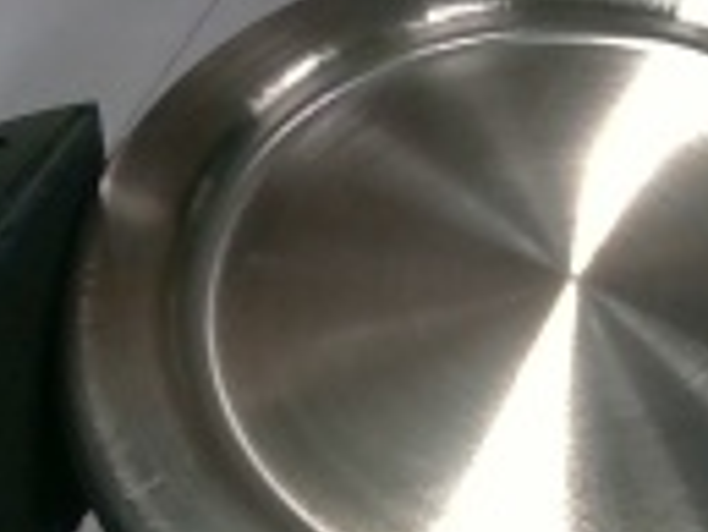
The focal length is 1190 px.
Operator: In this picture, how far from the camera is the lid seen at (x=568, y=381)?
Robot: 7.8 cm
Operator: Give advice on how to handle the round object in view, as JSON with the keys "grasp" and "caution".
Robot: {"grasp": "pinch the outer rim firmly", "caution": "the smooth surface may be slippery and can scratch, so avoid dragging anything across it"}
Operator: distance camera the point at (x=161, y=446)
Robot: 7.7 cm
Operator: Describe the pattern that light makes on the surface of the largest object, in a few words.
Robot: Bright and dark wedges radiating from the centre
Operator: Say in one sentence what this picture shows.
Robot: A close-up of a shiny, round metal object with a raised rim, with a dark object at the left edge and a pale grey surface behind.
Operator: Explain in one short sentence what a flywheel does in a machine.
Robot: A flywheel stores rotational energy and helps keep a machine's speed steady.
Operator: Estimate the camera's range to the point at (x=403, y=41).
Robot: 9.7 cm
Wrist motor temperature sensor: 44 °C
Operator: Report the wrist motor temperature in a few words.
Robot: 44 °C
